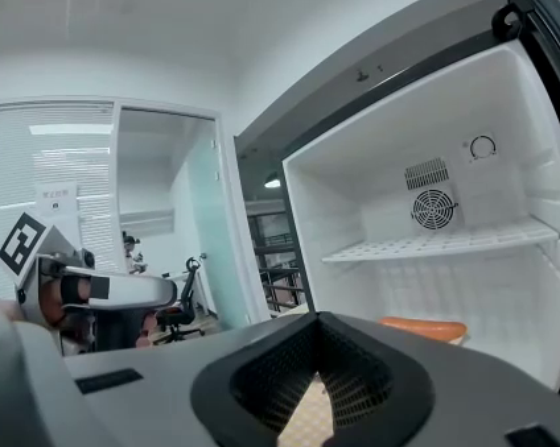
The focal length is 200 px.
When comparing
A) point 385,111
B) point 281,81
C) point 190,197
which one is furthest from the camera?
point 190,197

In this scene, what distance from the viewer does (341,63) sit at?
956 millimetres

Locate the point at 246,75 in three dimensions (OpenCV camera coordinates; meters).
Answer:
(-0.360, -1.348, 1.623)

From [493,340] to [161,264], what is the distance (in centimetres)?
318.2

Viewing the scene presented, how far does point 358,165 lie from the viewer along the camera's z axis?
13.60 inches

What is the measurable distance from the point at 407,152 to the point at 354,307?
31.6 centimetres

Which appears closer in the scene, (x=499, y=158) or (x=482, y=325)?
(x=499, y=158)

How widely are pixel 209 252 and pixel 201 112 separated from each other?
1.338 m

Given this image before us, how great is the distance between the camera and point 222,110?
67.98 inches

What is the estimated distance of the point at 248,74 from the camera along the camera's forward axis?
158.5cm

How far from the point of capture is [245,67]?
5.366ft

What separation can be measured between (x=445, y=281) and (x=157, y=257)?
10.175ft

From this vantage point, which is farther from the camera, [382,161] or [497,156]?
[382,161]

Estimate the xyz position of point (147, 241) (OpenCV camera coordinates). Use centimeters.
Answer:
(-181.3, 24.9, 258.1)

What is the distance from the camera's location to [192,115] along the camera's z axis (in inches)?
62.30

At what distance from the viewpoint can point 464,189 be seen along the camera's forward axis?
0.236 meters

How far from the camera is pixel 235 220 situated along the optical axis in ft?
5.543

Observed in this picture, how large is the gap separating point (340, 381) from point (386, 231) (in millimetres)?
346

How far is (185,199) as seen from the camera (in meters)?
2.519

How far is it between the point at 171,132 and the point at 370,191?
2.064 m

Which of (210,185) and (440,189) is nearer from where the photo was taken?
(440,189)

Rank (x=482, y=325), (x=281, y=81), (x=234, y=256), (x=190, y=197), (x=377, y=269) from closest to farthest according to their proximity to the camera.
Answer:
(x=482, y=325) → (x=377, y=269) → (x=281, y=81) → (x=234, y=256) → (x=190, y=197)

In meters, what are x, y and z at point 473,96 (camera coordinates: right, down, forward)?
(0.207, -0.145, 0.134)
